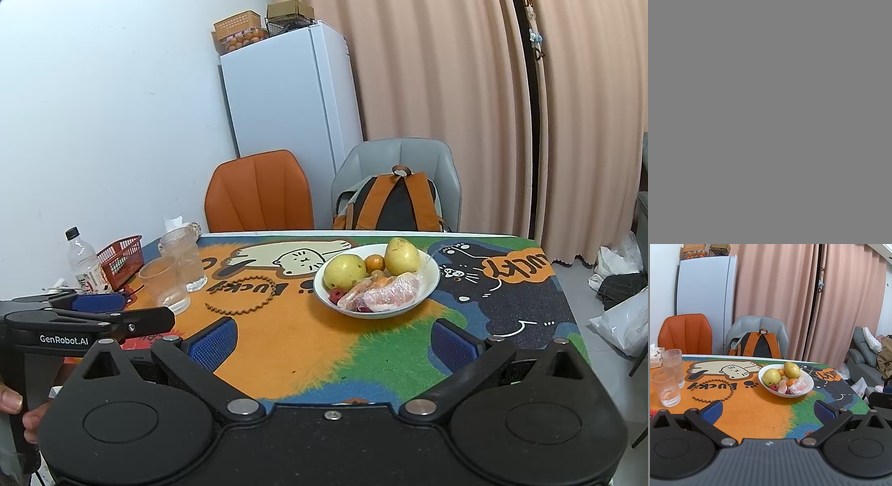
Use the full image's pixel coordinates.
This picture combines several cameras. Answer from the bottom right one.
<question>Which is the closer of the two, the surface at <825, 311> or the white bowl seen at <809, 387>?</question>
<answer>The white bowl seen at <809, 387></answer>
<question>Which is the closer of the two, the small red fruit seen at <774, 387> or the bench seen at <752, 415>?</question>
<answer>The bench</answer>
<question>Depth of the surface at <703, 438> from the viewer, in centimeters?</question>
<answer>Approx. 5.6 centimeters</answer>
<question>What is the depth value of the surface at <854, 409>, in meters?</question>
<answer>Approx. 0.430 meters</answer>
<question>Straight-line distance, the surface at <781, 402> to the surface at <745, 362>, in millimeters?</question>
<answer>Approx. 298 millimeters</answer>
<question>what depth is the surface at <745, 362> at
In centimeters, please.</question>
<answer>Approx. 65.0 centimeters</answer>
